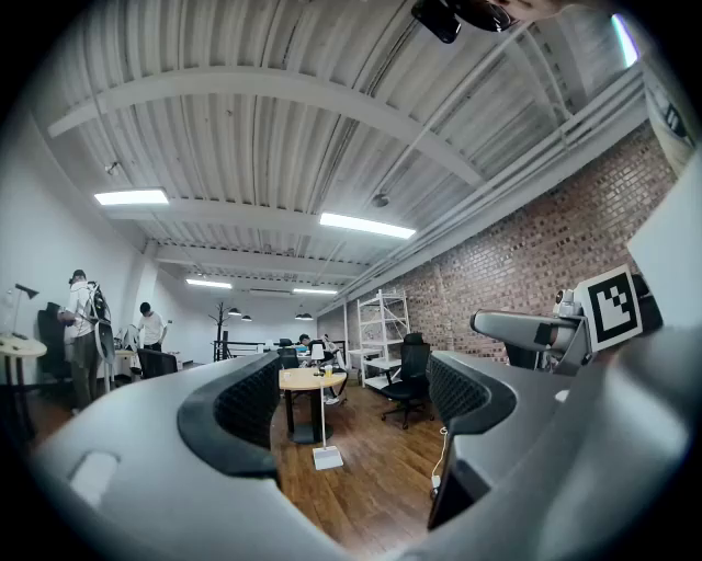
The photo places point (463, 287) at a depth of 2.14m.
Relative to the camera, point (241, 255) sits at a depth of 3.17m.
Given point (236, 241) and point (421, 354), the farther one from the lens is point (236, 241).
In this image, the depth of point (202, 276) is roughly 3.47m.
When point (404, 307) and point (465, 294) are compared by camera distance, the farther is point (404, 307).
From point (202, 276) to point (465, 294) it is 5.78m.
